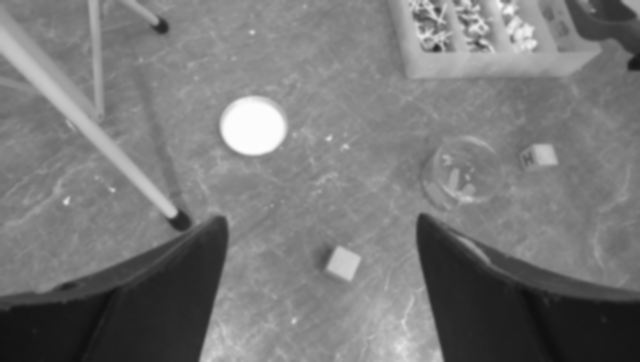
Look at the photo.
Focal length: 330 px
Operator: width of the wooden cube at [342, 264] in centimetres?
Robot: 3.3 centimetres
